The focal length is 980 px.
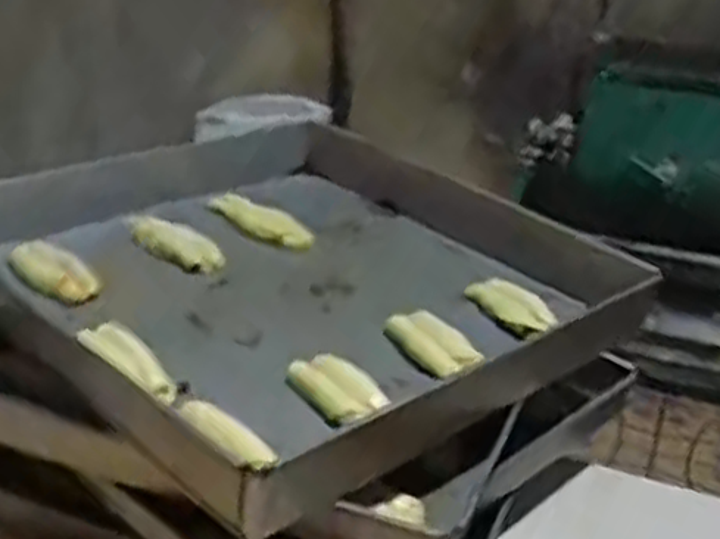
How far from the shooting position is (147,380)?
0.703 metres

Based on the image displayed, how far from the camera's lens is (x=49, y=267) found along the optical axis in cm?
84.8

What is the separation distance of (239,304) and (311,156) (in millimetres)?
339

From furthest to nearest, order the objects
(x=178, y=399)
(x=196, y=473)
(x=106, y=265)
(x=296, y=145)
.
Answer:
(x=296, y=145) > (x=106, y=265) > (x=178, y=399) > (x=196, y=473)

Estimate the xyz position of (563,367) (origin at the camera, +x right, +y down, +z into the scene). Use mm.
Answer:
(155, 74, 740)

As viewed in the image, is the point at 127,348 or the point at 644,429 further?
the point at 644,429

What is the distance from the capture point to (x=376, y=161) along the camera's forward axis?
3.645ft

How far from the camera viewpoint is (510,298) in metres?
0.858

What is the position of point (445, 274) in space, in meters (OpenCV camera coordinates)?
(0.086, 0.005, 0.987)

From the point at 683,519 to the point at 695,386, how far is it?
196.2 cm

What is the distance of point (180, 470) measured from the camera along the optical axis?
63.0 centimetres

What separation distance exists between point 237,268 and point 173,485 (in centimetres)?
40.0

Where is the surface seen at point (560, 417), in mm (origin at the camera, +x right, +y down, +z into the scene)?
(176, 130, 852)

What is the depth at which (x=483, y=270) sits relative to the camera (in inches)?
38.30

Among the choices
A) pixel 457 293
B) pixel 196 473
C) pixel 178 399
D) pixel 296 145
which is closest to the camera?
pixel 196 473

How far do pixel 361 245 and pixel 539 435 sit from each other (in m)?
0.292

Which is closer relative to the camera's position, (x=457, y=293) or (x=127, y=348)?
(x=127, y=348)

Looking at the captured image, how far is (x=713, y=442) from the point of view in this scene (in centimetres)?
257.1

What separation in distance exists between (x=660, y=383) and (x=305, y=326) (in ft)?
7.108

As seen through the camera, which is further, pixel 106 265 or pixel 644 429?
pixel 644 429

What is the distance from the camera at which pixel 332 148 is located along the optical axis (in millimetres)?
1132

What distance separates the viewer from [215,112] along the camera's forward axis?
2.648 metres

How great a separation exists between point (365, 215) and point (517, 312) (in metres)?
0.260
